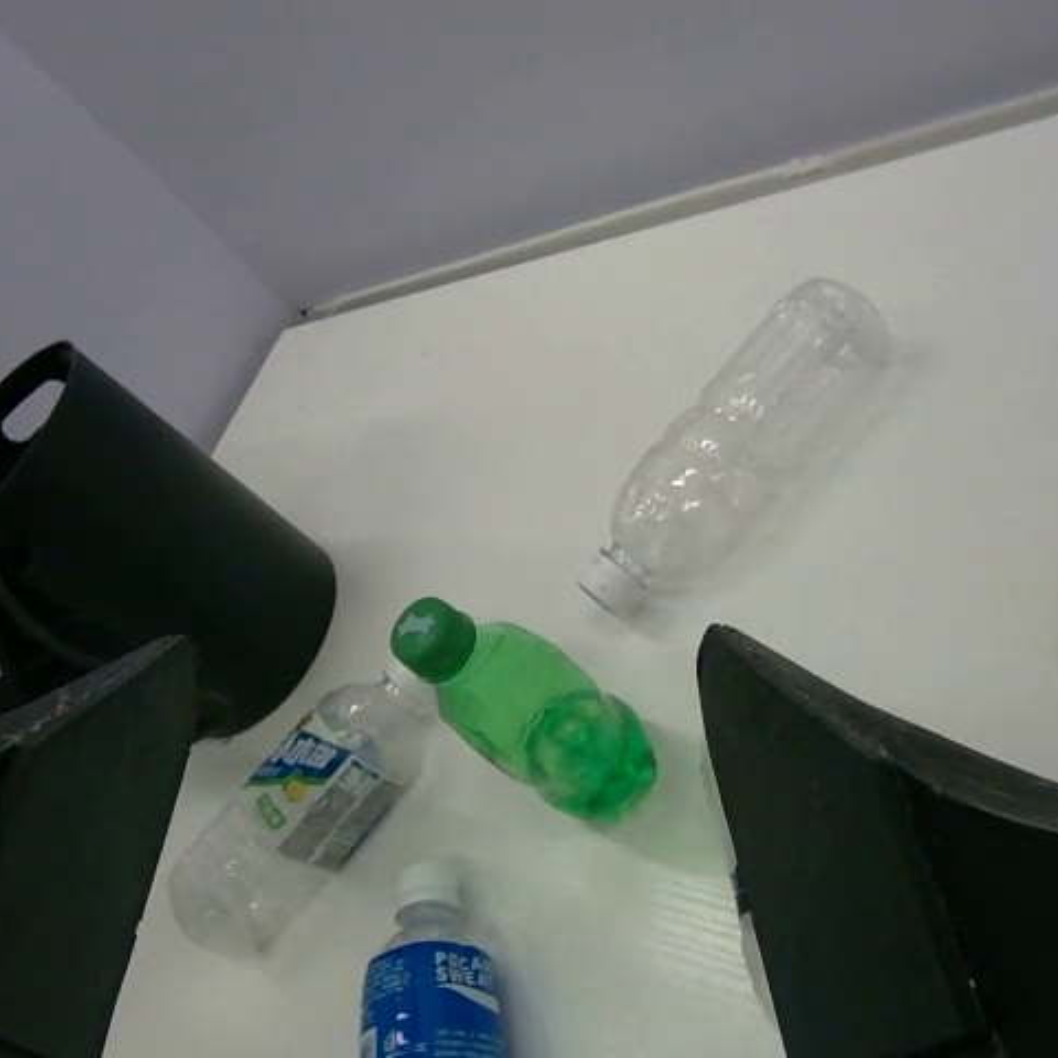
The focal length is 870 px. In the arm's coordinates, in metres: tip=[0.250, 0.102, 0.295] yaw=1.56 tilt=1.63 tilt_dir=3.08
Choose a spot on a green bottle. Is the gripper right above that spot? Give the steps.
Green bottle: pixel (514, 695)
Going straight down, the gripper lands at: (905, 1026)
Error right in the image ≈ -0.084 m
Error up in the image ≈ 0.110 m
Image right, in the arm's axes = (cos(yaw), sin(yaw)) = (cos(1.56), sin(1.56)) = (0.011, 1.000)
Image up, in the arm's axes = (-sin(yaw), cos(yaw)) = (-1.000, 0.011)
Move = error right · image right + error up · image up = -0.084 · (0.011, 1.000) + 0.110 · (-1.000, 0.011) = (-0.111, -0.083) m
New position = tip + move = (0.250, 0.102) + (-0.111, -0.083) = (0.139, 0.019) m
Length of the move = √((-0.111)² + (-0.083)²) = 0.139 m
Lined up (within 0.02 m)? 0.139 ≥ 0.02, so no
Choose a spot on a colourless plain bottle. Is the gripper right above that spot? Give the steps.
Colourless plain bottle: pixel (805, 373)
Going straight down, the gripper lands at: (905, 1026)
Error right in the image ≈ 0.064 m (measured in the arm's xy plane; from this camera angle, the point appears left of the landing spot)
Error up in the image ≈ 0.283 m
Image right, in the arm's axes = (cos(yaw), sin(yaw)) = (cos(1.56), sin(1.56)) = (0.011, 1.000)
Image up, in the arm's axes = (-sin(yaw), cos(yaw)) = (-1.000, 0.011)
Move = error right · image right + error up · image up = 0.064 · (0.011, 1.000) + 0.283 · (-1.000, 0.011) = (-0.282, 0.067) m
New position = tip + move = (0.250, 0.102) + (-0.282, 0.067) = (-0.032, 0.169) m
Length of the move = √((-0.282)² + 0.067²) = 0.290 m
Lined up (within 0.02 m)? 0.290 ≥ 0.02, so no
